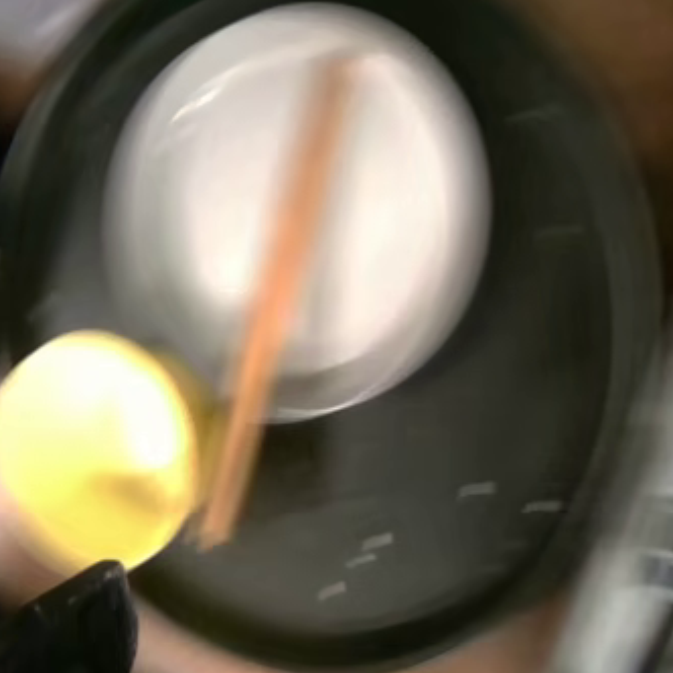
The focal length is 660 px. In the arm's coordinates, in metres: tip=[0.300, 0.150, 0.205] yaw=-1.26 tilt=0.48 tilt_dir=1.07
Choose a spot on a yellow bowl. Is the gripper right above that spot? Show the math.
Yellow bowl: at (90, 422)
Going straight down, the gripper lands at: (565, 397)
Gap right in the image ≈ -0.254 m
Gap up in the image ≈ -0.026 m
Image right, in the arm's axes = (cos(yaw), sin(yaw)) = (cos(-1.26), sin(-1.26)) = (0.306, -0.952)
Image up, in the arm's axes = (-sin(yaw), cos(yaw)) = (0.952, 0.306)
Move = gap right × image right + gap up × image up = -0.254 × (0.306, -0.952) + (-0.026) × (0.952, 0.306) = (-0.102, 0.234) m
Target = tip + move = (0.300, 0.150) + (-0.102, 0.234) = (0.198, 0.384) m
Length of the move = √((-0.102)² + 0.234²) = 0.255 m
Lined up (within 0.02 m)? 0.255 ≥ 0.02, so no
